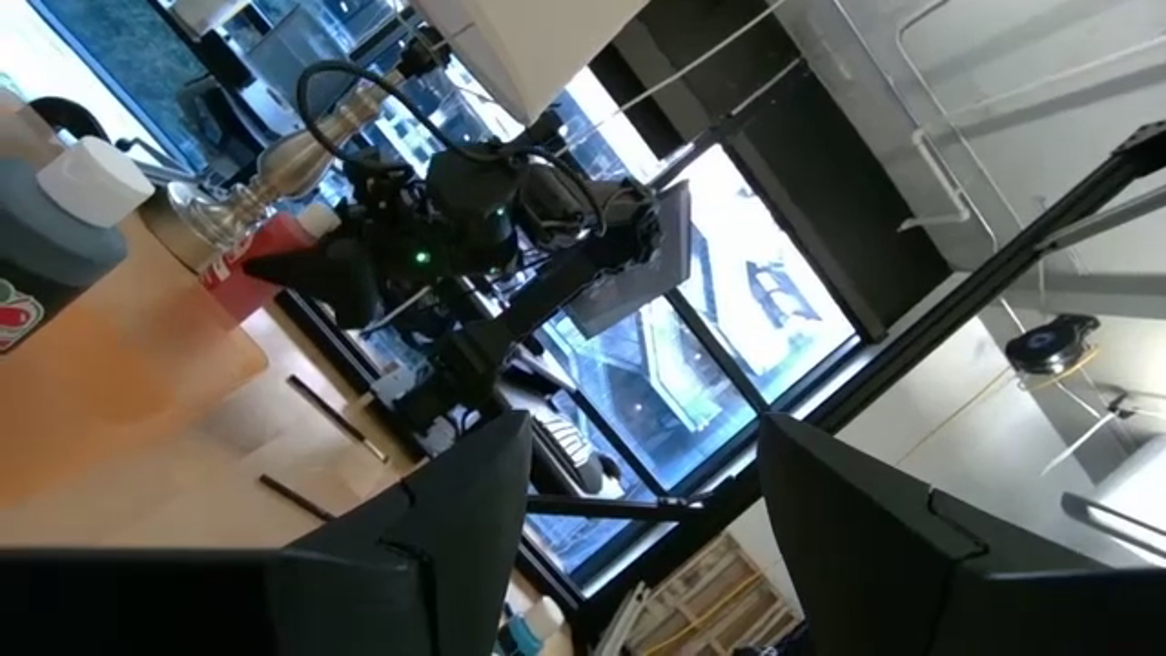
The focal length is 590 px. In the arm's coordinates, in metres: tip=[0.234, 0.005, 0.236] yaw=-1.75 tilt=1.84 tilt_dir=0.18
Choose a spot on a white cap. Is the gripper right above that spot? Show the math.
White cap: at (95, 183)
Where the gripper would land: below the image
Gap right in the image ≈ -0.182 m
Gap up in the image ≈ 0.092 m
Image right, in the arm's axes = (cos(yaw), sin(yaw)) = (cos(-1.75), sin(-1.75)) = (-0.178, -0.984)
Image up, in the arm's axes = (-sin(yaw), cos(yaw)) = (0.984, -0.178)
Move = gap right · image right + gap up · image up = -0.182 · (-0.178, -0.984) + 0.092 · (0.984, -0.178) = (0.123, 0.163) m
New position = tip + move = (0.234, 0.005) + (0.123, 0.163) = (0.357, 0.168) m
Length of the move = √(0.123² + 0.163²) = 0.204 m
Lined up (within 0.02 m)? 0.204 ≥ 0.02, so no
